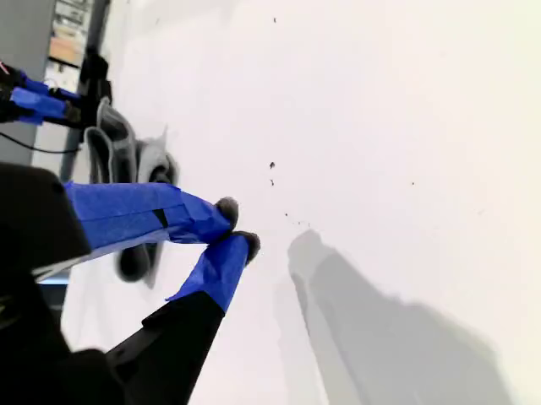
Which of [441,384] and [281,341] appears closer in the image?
[441,384]

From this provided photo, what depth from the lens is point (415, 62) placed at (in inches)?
4.66

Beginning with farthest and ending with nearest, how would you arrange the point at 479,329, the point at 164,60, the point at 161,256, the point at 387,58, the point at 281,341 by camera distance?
the point at 164,60
the point at 161,256
the point at 281,341
the point at 387,58
the point at 479,329

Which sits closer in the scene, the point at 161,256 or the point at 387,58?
the point at 387,58

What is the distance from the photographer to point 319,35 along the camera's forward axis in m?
0.159

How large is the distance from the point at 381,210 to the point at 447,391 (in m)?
0.053

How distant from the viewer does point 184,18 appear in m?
0.315

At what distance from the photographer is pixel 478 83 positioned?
101 mm

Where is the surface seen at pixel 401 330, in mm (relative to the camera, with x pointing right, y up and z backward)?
(37, -37, -110)

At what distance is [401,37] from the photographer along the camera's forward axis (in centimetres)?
12.3

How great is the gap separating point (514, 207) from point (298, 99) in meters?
0.101

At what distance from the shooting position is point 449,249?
0.102 metres

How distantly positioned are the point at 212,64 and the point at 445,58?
6.93 inches

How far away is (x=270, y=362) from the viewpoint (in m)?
0.158

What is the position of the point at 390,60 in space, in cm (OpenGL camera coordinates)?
(3.9, 4.7, -12.7)

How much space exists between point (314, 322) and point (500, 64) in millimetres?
99

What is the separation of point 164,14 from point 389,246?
1.148 feet

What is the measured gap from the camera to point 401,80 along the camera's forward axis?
0.122 meters

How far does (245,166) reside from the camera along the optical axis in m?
0.197

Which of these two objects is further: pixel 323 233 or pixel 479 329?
pixel 323 233

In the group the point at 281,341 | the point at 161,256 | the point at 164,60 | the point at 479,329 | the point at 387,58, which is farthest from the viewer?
the point at 164,60

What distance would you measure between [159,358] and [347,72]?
0.115 meters

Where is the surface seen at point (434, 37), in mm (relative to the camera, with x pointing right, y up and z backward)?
(48, 49, -114)
